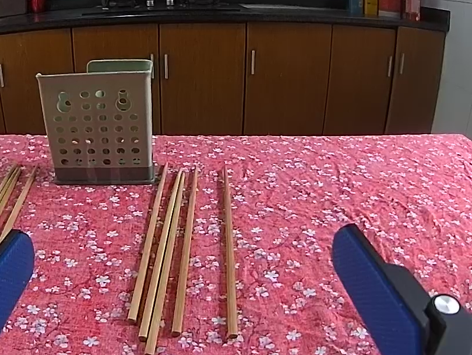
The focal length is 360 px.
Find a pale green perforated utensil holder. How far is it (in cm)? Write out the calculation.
Location: (99, 131)
Edge pixels: (94, 61), (97, 184)
Apparent size = √((97 - 94)² + (184 - 61)²) = 123 px
Physical size ≈ 14.8 cm
Distance from the camera = focal length · physical size / apparent size = 360 · 14.8 / 123 = 43.3 cm
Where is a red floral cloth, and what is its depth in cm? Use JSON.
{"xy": [359, 213], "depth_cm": 34.9}
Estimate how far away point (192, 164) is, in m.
0.468
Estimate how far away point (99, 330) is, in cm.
22.2
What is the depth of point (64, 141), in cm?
39.8
